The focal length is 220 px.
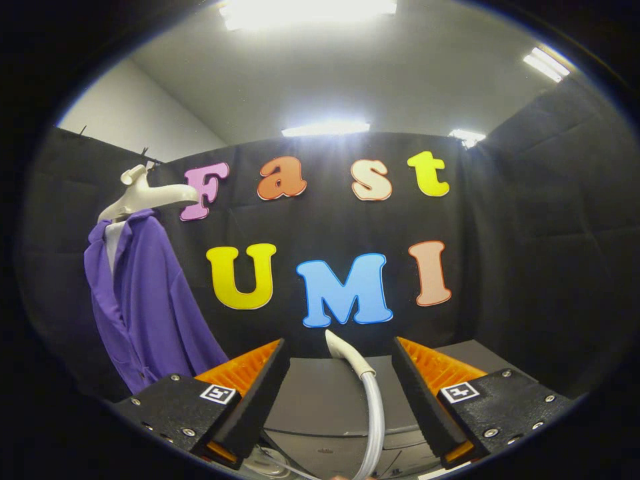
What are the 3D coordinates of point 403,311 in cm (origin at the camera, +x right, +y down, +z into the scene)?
(32.2, 32.0, 77.1)

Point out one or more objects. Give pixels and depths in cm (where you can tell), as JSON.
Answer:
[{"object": "white hanger", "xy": [143, 194]}, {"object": "purple shirt", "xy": [149, 300]}, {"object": "grey tabletop", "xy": [319, 393], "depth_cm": 32.1}]

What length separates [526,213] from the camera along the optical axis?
20.07 inches

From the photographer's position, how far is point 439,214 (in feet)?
2.772

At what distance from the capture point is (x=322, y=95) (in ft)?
7.261

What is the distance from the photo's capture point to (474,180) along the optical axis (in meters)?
0.793

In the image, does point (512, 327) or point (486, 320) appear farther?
point (486, 320)

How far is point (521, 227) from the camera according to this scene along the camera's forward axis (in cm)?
53.8

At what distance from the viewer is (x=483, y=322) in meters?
0.638

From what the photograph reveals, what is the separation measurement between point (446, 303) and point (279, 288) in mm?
688

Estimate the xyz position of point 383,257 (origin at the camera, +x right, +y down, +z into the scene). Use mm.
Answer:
(246, 76, 830)

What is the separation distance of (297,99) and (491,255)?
289.3 centimetres

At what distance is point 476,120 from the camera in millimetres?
2161

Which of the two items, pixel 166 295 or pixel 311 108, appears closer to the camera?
pixel 166 295

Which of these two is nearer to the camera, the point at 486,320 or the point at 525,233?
the point at 525,233

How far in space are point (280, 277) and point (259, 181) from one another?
51.2 centimetres

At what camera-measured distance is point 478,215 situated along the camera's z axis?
2.509 ft

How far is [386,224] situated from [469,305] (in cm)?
54.3
